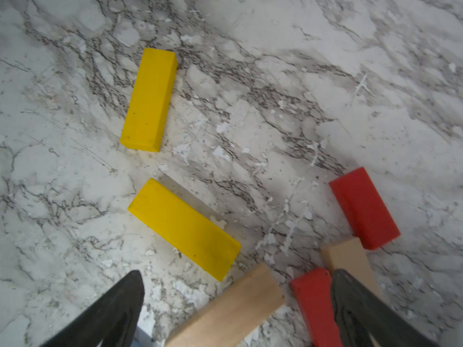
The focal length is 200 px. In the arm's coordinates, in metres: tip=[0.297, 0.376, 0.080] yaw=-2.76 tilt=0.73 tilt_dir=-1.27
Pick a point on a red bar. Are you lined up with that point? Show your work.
Red bar: at (313, 300)
Spot straight below the gripper: (227, 263)
Gap right in the image ≈ 0.065 m
Gap up in the image ≈ -0.024 m
Image right, in the arm's axes = (cos(yaw), sin(yaw)) = (cos(-2.76), sin(-2.76)) = (-0.928, -0.372)
Image up, in the arm's axes = (-sin(yaw), cos(yaw)) = (0.372, -0.928)
Move = gap right × image right + gap up × image up = 0.065 × (-0.928, -0.372) + (-0.024) × (0.372, -0.928) = (-0.069, -0.002) m
Goal = tip + move = (0.297, 0.376) + (-0.069, -0.002) = (0.228, 0.374) m
Distance to move = √((-0.069)² + (-0.002)²) = 0.069 m
Lined up (within 0.02 m)? 0.069 ≥ 0.02, so no
